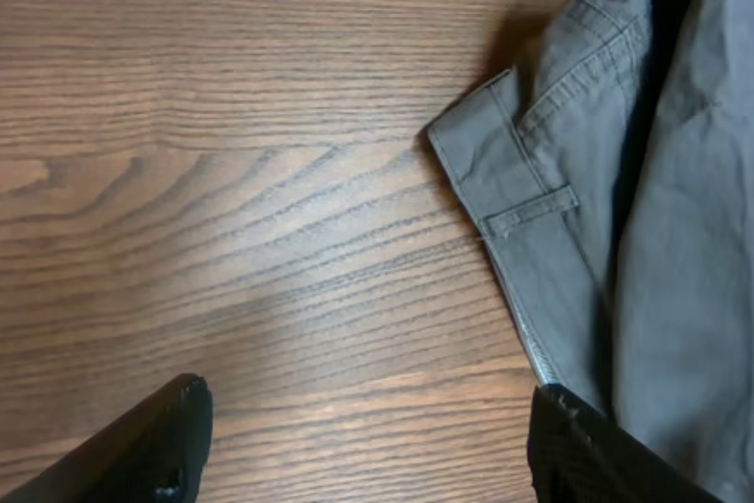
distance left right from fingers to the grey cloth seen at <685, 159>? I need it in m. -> Right by 0.133 m.
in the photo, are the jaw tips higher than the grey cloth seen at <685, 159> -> No.
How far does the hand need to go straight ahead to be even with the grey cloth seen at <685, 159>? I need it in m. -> Roughly 0.152 m.
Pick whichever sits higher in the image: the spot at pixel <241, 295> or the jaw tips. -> The spot at pixel <241, 295>.
